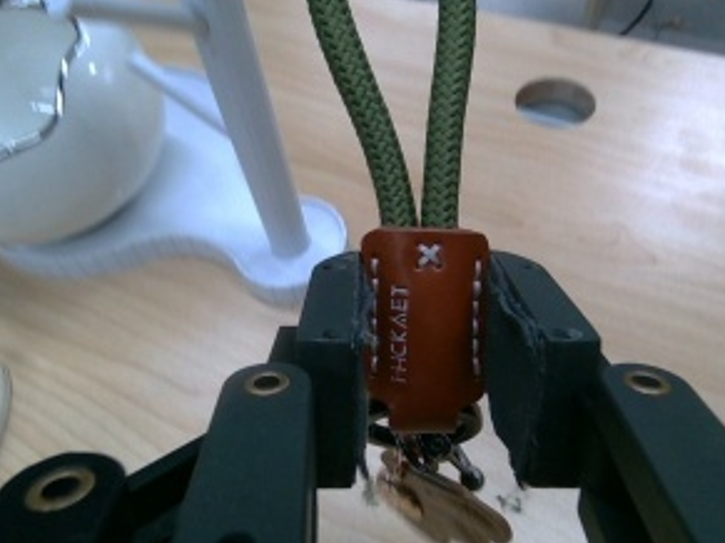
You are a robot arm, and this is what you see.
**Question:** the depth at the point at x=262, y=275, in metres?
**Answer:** 0.264m

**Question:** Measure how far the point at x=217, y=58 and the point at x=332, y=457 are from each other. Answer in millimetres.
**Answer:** 149mm

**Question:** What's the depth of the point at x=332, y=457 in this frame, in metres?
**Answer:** 0.079m

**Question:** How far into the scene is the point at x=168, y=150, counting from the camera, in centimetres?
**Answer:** 32.6cm

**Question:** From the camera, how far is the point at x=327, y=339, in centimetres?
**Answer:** 7.6cm

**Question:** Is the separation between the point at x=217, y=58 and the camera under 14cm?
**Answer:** no

